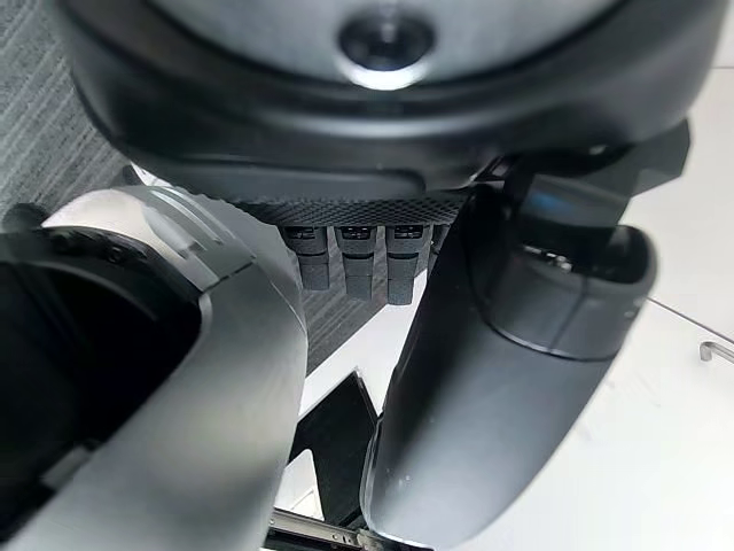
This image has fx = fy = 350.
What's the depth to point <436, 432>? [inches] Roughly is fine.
3in
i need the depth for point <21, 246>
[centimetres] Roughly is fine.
8cm
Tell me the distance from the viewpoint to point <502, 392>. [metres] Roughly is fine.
0.07m
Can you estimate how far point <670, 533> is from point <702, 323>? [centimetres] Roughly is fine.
22cm
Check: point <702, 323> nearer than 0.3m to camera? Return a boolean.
false
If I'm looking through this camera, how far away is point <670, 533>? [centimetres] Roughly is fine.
31cm
